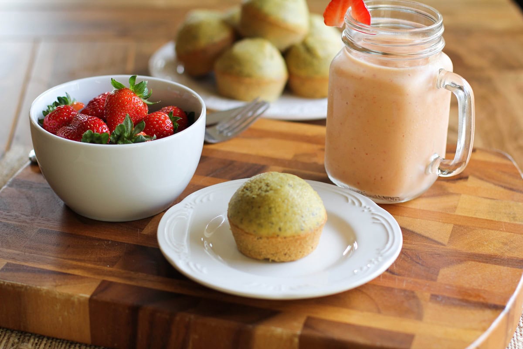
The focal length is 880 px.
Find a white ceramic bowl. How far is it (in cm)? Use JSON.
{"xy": [120, 164], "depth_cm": 61.5}
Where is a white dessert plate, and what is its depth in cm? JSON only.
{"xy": [304, 277], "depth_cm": 58.1}
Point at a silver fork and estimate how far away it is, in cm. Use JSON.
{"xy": [236, 122], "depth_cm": 80.7}
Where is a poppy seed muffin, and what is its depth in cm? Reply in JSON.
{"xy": [276, 217], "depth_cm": 58.7}
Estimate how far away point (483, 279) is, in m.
0.602
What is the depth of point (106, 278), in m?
0.596
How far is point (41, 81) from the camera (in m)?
1.001
